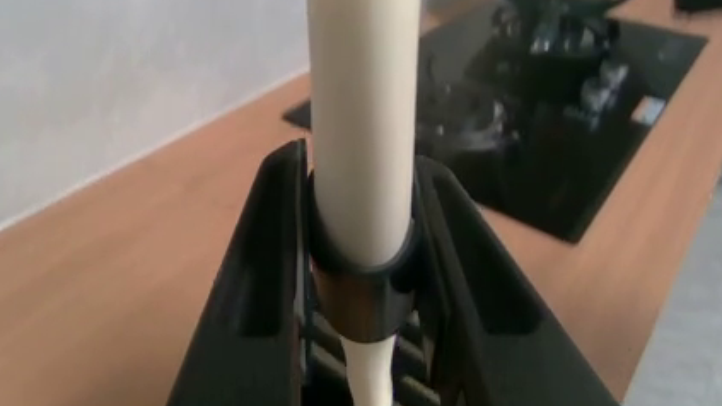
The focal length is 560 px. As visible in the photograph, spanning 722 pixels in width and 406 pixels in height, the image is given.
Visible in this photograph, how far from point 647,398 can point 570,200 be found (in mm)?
852

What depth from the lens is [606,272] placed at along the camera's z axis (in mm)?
535

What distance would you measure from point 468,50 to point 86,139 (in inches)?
22.39

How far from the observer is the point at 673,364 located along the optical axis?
1.323 meters

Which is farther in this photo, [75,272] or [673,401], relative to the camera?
[673,401]

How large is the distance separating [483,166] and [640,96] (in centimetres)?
29.3

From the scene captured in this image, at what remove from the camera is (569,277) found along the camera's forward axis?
52.6cm

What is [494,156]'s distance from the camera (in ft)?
2.174

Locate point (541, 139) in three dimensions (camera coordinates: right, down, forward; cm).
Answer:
(21.8, -7.8, 69.2)

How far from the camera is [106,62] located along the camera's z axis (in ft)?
2.031

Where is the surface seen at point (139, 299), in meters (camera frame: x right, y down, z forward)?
(-0.213, 0.092, 0.519)

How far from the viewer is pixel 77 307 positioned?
0.503 meters

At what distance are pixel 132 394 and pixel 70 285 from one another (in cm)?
15.2

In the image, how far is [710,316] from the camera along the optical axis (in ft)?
4.741

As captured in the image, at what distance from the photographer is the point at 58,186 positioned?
0.637m

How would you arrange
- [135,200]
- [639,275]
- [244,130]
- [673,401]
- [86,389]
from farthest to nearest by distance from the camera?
[673,401] > [244,130] > [135,200] > [639,275] > [86,389]

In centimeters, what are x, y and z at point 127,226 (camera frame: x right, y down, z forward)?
(-26.0, 2.5, 60.1)

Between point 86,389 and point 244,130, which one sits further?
point 244,130

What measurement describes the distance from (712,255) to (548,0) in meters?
1.103

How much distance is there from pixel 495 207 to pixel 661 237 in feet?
0.528

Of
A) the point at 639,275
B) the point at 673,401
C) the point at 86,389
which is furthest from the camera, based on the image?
the point at 673,401

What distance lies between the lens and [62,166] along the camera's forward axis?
63.6cm

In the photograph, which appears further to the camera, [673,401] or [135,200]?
[673,401]
